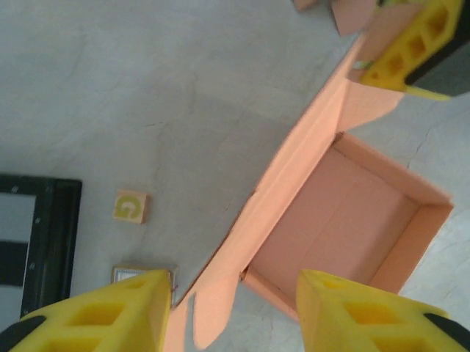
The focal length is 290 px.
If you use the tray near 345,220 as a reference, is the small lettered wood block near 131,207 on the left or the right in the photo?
left

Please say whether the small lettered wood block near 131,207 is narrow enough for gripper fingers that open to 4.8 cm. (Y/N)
Y.

